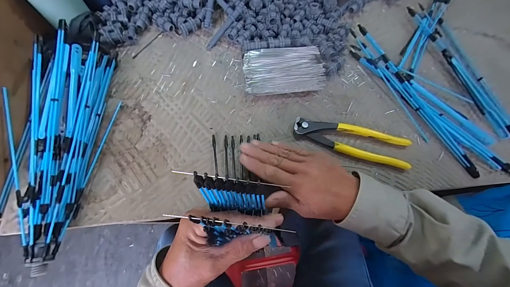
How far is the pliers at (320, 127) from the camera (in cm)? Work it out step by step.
Edges: (293, 133), (406, 162)
Real size across the view ≈ 16.9 cm
Size in pixels = √((406 - 293)² + (162 - 133)²) = 117 px
Focal length ≈ 220 px
Depth = focal length · real size / size in pixels = 220 · 16.9 / 117 = 31.8 cm
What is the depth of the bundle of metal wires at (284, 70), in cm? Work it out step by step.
Edges: (243, 76), (325, 69)
Real size across the view ≈ 13.5 cm
Size in pixels = √((325 - 243)² + (76 - 69)²) = 82 px
Depth = focal length · real size / size in pixels = 220 · 13.5 / 82 = 36.2 cm
